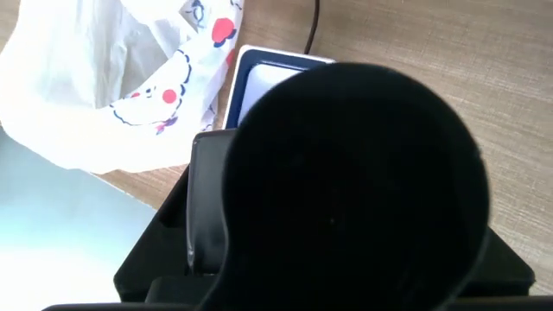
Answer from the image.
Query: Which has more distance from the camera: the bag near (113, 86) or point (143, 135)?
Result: The bag near (113, 86) is farther.
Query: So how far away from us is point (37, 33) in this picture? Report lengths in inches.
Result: Roughly 12.9 inches from the viewpoint.
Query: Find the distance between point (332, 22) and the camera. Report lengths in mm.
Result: Roughly 312 millimetres.
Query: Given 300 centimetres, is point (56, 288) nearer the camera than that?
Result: yes
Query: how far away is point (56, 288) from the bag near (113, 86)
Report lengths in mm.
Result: Close to 1330 millimetres.
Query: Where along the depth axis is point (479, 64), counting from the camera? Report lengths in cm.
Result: Estimated at 26.9 centimetres.
